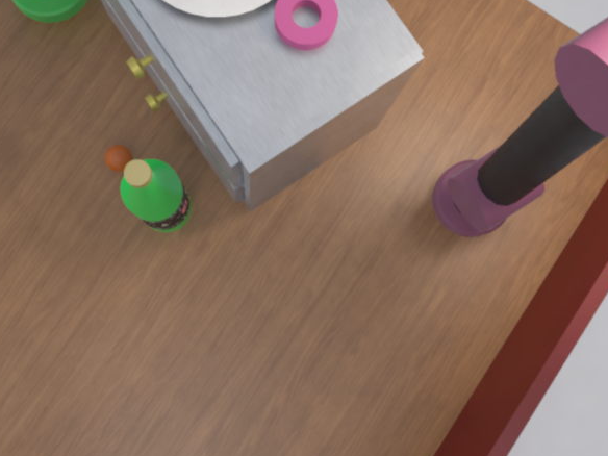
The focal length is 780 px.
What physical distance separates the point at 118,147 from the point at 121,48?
0.545 feet

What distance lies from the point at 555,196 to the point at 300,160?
44.1cm

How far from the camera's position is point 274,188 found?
1105 millimetres

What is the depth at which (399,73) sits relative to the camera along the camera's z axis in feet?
2.844

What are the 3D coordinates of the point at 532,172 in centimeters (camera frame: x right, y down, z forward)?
(25.0, -6.1, 86.9)

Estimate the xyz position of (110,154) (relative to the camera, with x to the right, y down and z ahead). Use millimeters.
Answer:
(-283, -108, 1137)

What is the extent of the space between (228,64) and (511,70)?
0.555 meters

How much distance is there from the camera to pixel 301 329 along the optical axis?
3.828 ft

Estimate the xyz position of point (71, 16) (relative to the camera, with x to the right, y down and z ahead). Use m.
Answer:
(-0.358, -0.326, 1.186)

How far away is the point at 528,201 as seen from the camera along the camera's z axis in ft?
3.465

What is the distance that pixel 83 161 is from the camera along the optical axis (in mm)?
1171

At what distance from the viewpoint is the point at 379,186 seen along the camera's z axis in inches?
47.12

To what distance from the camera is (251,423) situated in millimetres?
1148

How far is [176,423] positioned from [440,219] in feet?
1.615

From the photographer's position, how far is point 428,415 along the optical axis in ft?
3.825

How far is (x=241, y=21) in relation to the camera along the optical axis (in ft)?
2.828
